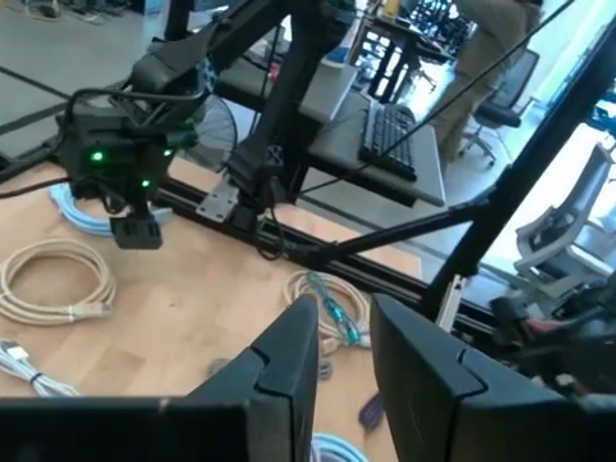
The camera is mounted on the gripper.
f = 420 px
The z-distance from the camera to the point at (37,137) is 2.329m.
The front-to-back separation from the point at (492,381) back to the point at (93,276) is 0.507m.
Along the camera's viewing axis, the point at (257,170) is 0.659m out.
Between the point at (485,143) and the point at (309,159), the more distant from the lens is the point at (485,143).
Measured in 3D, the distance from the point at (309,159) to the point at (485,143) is 4.144m.
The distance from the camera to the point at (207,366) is 0.520m.
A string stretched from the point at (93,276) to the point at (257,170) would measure 0.284m.
